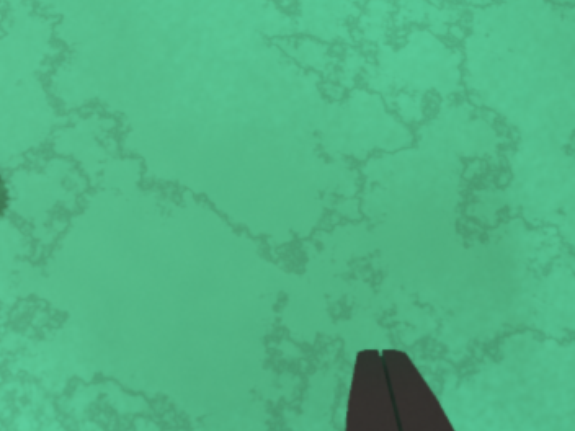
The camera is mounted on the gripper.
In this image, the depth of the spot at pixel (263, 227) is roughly 22.6 centimeters.
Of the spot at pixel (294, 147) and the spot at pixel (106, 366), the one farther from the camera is the spot at pixel (294, 147).
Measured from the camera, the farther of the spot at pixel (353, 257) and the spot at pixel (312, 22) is the spot at pixel (312, 22).
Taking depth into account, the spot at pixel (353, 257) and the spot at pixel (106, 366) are 8.1 centimeters apart.
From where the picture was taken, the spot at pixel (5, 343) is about 20.1 centimeters away.
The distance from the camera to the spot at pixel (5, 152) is 22.5 centimeters.
